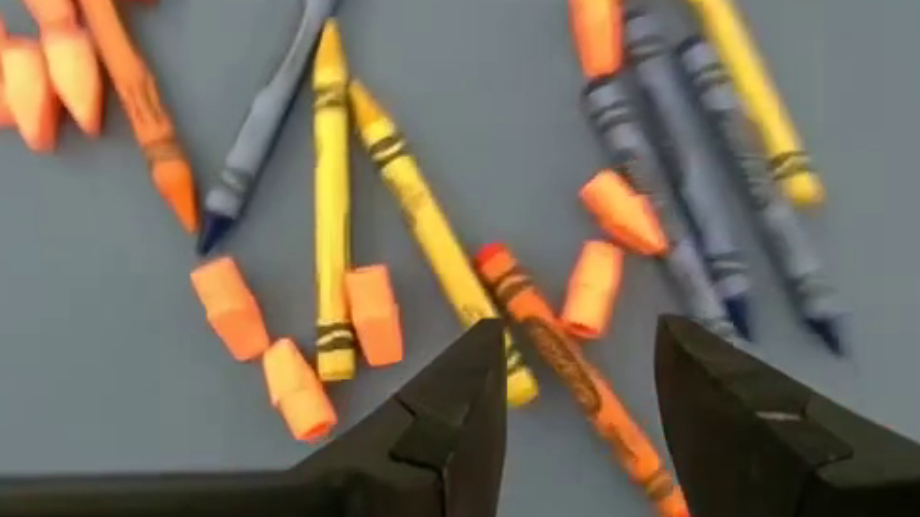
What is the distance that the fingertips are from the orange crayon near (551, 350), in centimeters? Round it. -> around 4 centimeters
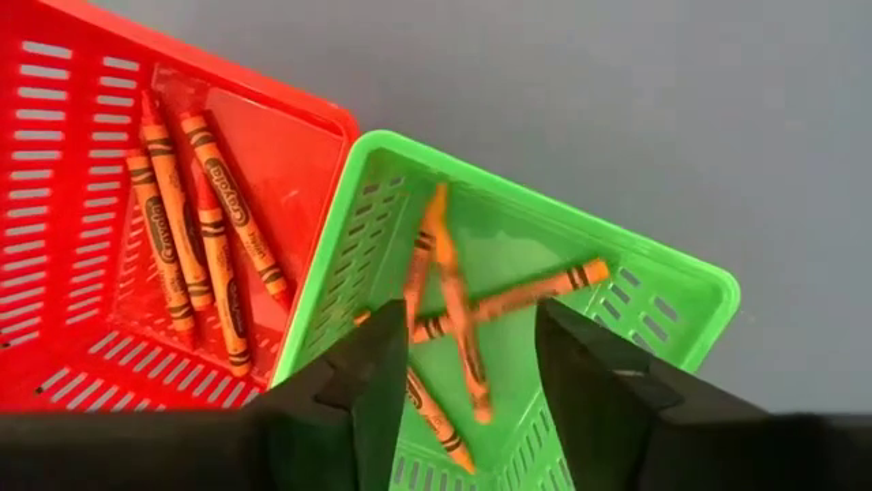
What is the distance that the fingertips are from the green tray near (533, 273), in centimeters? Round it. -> around 7 centimeters
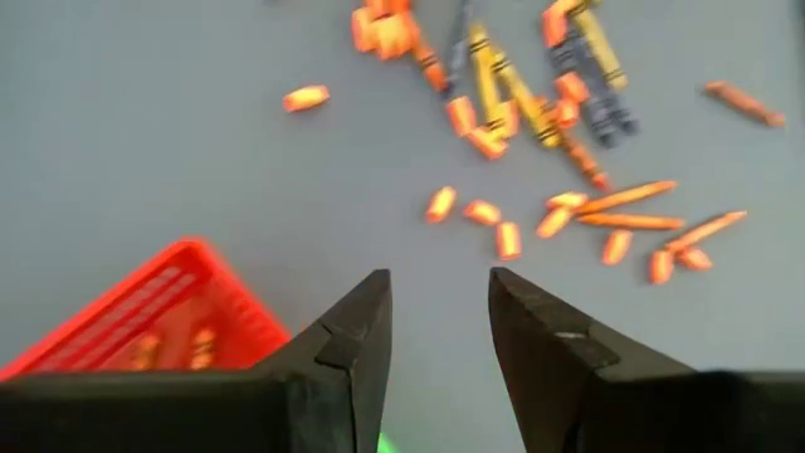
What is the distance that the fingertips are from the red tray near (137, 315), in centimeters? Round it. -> around 16 centimeters
